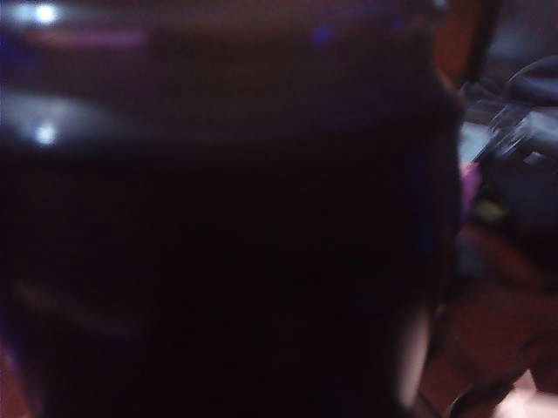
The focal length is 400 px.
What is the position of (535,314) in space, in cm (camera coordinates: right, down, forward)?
(20.3, 8.7, 32.1)

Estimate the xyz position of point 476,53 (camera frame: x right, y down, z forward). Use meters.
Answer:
(0.201, -0.162, 0.417)

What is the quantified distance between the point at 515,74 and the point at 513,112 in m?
0.247

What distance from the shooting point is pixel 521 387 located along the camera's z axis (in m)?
0.249

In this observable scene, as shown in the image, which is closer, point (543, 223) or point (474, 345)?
point (474, 345)

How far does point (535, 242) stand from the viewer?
380 mm

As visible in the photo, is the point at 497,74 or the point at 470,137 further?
the point at 497,74

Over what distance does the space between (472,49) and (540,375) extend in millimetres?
315

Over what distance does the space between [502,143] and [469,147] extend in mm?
77

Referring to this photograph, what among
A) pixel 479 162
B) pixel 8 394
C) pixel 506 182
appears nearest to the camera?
pixel 8 394

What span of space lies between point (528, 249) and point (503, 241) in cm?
2.9

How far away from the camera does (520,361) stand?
27.9cm

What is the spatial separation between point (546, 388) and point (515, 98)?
794 millimetres

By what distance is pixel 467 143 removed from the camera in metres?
0.593

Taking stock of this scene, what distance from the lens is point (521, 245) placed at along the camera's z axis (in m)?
0.387

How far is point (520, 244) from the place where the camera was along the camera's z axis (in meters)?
0.387

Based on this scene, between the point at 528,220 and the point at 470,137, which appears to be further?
the point at 470,137

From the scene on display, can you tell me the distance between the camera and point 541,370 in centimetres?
27.2

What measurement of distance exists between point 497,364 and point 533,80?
0.879 m

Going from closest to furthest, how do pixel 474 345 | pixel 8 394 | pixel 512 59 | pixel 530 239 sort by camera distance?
pixel 8 394
pixel 474 345
pixel 530 239
pixel 512 59

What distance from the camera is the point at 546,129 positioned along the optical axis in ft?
2.160

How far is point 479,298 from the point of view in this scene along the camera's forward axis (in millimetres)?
336

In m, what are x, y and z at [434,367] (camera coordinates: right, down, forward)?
(0.103, 0.109, 0.273)
